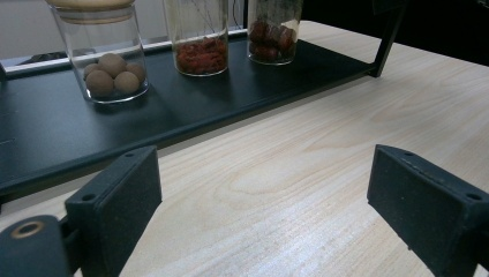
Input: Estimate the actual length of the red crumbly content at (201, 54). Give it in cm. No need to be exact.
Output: around 6cm
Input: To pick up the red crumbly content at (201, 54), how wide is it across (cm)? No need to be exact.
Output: around 4cm
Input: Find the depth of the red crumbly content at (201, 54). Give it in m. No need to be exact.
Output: around 0.27m
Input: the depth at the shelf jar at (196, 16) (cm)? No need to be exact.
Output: around 25cm
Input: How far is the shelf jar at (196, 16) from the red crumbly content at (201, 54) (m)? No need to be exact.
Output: around 0.04m
